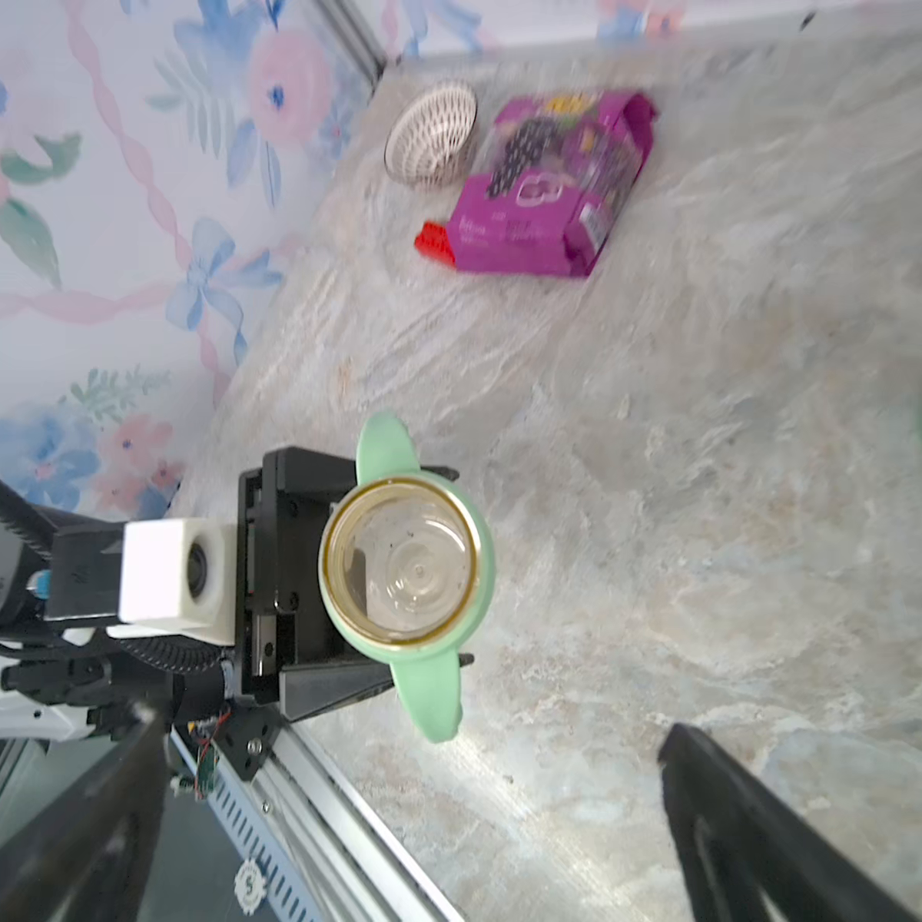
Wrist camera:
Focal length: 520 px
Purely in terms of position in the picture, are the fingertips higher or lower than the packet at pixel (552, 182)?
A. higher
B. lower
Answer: B.
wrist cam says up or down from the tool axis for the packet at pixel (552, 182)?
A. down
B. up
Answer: B.
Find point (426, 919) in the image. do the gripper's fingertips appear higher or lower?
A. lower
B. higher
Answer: B.
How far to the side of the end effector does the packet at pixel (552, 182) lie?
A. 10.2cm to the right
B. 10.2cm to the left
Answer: A.
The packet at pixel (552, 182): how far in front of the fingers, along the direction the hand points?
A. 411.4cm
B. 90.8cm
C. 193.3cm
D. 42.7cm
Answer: D.
